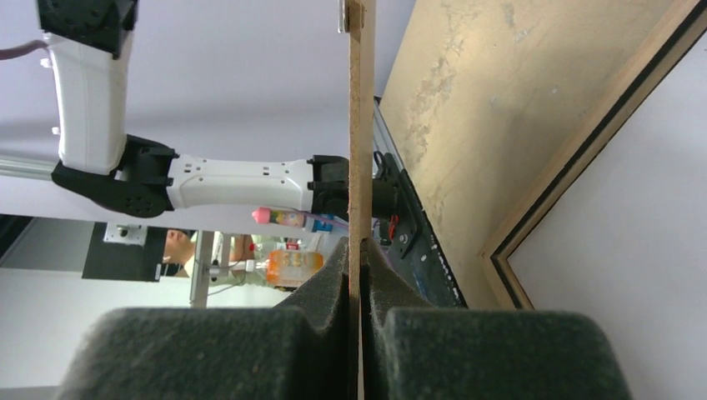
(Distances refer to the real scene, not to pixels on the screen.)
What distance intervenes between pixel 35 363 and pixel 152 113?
9.576 feet

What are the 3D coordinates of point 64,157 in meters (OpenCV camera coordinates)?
(-0.339, -0.055, 0.409)

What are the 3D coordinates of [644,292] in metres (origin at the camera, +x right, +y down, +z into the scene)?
(0.181, 0.055, 0.228)

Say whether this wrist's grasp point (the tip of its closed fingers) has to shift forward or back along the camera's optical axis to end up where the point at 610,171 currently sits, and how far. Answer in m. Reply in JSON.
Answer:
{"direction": "forward", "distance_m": 0.106}

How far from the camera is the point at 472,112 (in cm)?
43.3

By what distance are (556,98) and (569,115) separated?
0.074ft

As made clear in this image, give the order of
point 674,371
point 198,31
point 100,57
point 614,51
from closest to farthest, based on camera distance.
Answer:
point 674,371 → point 614,51 → point 100,57 → point 198,31

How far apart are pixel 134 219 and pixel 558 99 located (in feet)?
4.105

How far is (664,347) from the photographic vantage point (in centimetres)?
21.4

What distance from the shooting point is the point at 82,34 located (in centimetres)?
31.1

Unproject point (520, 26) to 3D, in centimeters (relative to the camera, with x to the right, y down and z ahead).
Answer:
(16.4, -18.4, 36.8)

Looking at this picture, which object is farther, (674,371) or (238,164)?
(238,164)

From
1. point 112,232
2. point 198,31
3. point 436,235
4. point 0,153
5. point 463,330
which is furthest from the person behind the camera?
point 112,232

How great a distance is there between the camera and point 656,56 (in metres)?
0.224

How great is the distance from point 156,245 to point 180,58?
78.3 cm

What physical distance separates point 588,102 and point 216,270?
4.350 feet

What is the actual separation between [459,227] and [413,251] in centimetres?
11.3

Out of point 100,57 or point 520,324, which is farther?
point 100,57

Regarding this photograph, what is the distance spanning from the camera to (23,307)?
270.9cm

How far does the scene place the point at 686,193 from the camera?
8.31 inches

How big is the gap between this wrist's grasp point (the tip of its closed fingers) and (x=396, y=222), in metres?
0.435

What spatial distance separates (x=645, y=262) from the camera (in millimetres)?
229

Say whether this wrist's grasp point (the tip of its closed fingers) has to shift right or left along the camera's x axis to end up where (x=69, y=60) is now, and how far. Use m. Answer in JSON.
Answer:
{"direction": "left", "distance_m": 0.265}

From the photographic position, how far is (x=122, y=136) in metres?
0.419

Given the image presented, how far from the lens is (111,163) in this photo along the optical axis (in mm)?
429

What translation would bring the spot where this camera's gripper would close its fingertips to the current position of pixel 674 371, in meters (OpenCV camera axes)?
(0.184, 0.081, 0.059)
